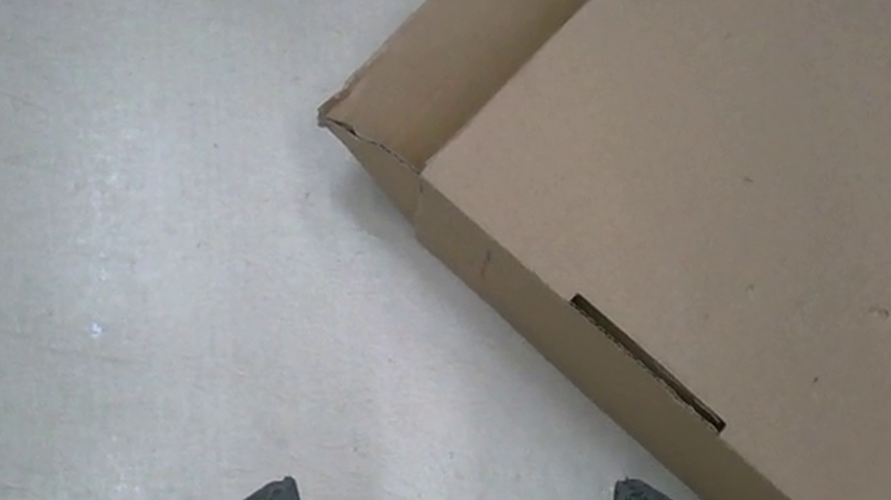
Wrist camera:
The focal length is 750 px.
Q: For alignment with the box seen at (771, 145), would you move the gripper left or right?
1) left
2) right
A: 2
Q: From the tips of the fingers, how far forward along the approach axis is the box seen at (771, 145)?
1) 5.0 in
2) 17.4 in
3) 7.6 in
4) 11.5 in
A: 1
